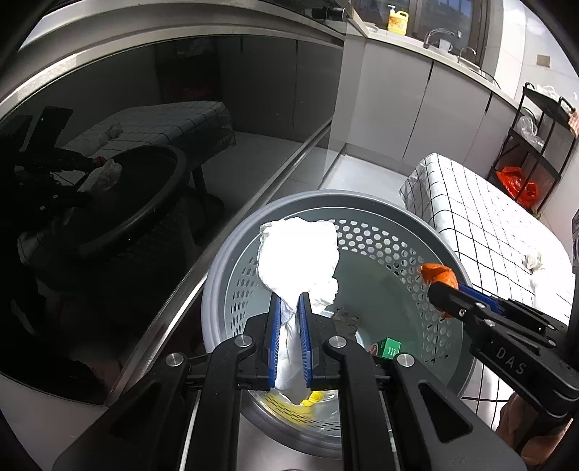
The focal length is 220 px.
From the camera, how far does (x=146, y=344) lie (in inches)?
7.69

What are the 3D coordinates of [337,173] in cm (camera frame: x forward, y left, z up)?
(110.5, -25.2, 36.1)

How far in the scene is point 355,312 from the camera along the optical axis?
0.37 metres

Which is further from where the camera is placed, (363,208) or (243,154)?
(243,154)

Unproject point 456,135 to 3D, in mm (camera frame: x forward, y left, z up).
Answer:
(832, -895, 572)

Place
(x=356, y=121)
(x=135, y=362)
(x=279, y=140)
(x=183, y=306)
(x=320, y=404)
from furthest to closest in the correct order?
(x=356, y=121), (x=279, y=140), (x=320, y=404), (x=183, y=306), (x=135, y=362)

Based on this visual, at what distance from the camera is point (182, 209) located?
210 millimetres

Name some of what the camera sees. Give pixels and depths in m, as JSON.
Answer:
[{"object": "crumpled white tissue", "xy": [299, 257], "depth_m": 0.126}, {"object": "greyish scrap", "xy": [346, 319], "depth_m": 0.384}, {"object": "small green box", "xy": [389, 348], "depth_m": 0.264}]

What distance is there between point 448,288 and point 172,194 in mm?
247

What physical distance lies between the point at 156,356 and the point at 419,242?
35.0cm

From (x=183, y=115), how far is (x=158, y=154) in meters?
0.04

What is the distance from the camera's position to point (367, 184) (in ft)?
3.52

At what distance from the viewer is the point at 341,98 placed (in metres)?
0.67

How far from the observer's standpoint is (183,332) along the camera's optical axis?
256 millimetres

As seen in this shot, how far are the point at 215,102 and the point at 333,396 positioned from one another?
439 millimetres

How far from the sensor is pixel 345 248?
302mm

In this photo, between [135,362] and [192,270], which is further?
[192,270]

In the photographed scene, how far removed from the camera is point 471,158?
858 mm
